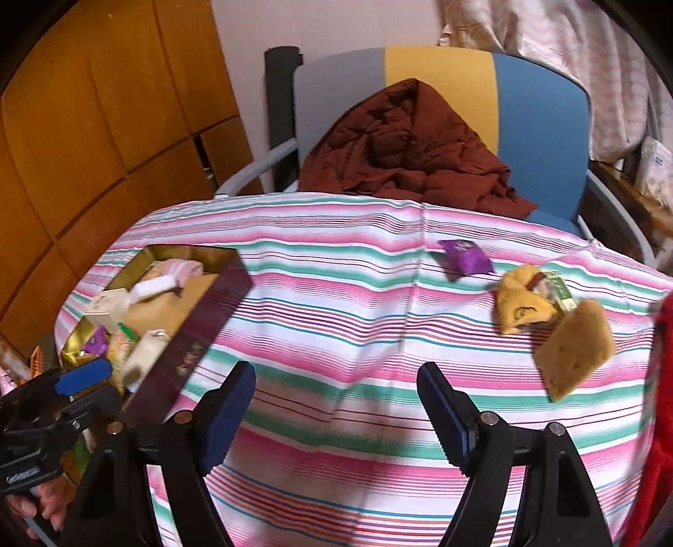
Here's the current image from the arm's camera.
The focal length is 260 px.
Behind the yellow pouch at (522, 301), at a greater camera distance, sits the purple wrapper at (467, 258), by 5 centimetres.
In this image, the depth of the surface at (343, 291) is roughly 28 centimetres.
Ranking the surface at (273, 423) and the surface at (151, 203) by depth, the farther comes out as the surface at (151, 203).
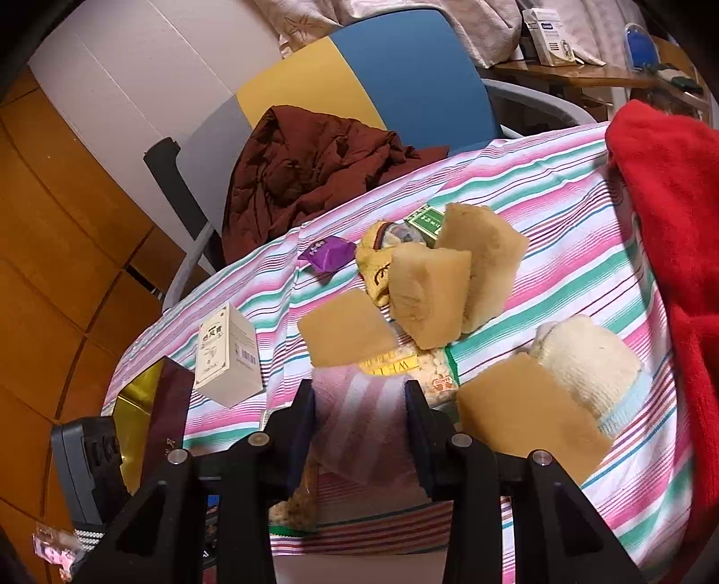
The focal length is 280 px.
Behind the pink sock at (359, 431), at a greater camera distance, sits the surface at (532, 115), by 40 centimetres.
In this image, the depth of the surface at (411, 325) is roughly 18 centimetres.
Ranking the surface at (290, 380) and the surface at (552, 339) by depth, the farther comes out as the surface at (290, 380).
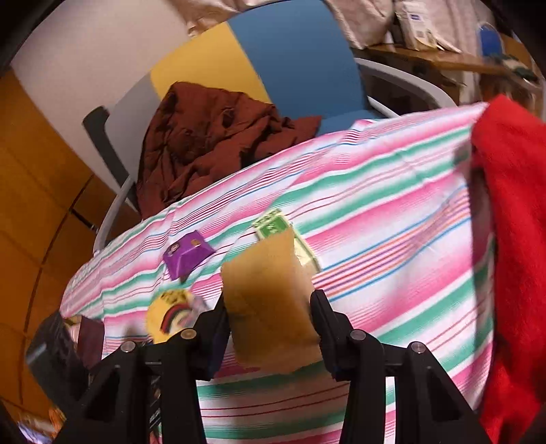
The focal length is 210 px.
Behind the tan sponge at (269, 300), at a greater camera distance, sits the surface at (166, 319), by 7 centimetres.
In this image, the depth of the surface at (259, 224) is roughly 20 centimetres.
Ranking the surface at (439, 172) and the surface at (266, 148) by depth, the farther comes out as the surface at (266, 148).
